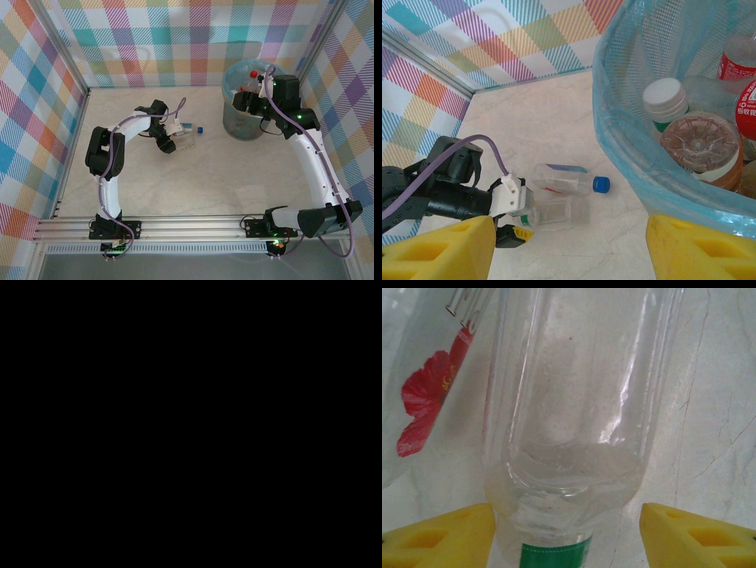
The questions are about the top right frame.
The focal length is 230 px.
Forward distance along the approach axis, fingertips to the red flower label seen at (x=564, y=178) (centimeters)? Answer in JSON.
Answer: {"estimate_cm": 30.8}
